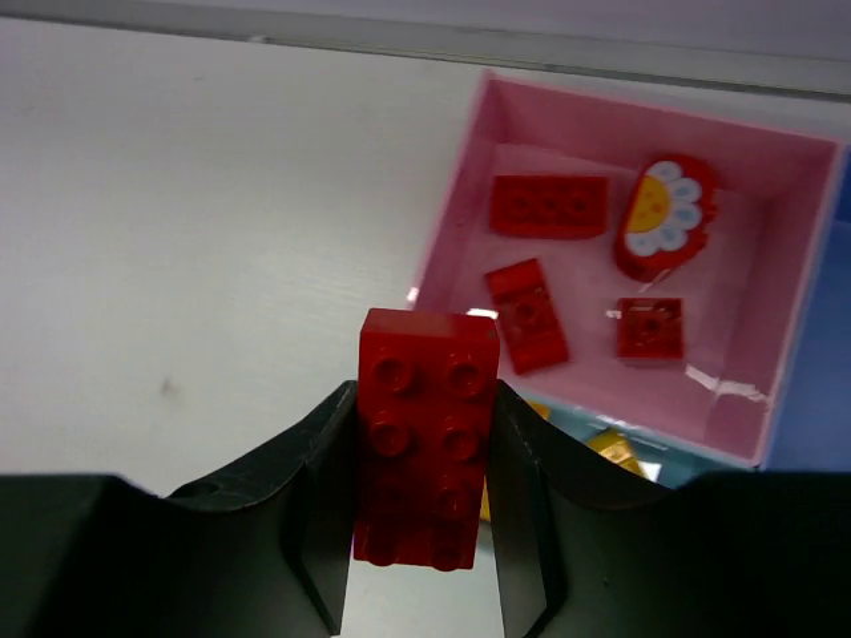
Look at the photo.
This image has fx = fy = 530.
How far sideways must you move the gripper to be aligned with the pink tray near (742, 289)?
17.8 cm right or so.
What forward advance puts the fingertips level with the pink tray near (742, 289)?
It's 12.0 cm.
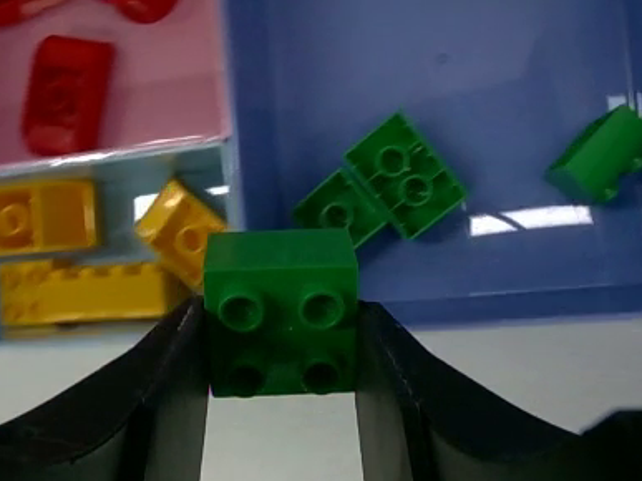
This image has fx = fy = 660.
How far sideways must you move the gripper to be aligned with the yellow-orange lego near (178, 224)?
4.8 cm left or so.
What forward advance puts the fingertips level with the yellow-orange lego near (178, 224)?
It's 11.5 cm.
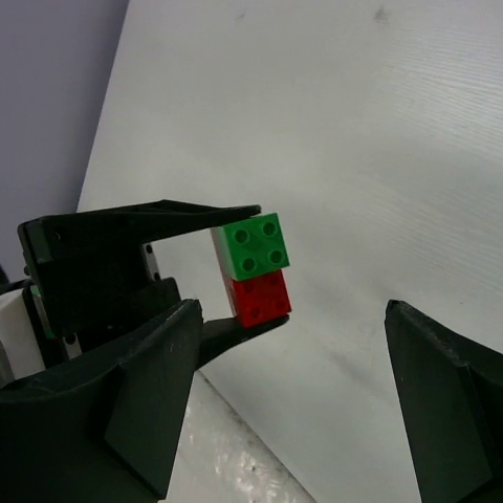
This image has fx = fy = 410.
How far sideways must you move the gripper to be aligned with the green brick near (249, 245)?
2.3 cm left or so.
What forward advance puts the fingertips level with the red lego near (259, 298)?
It's 5.9 cm.
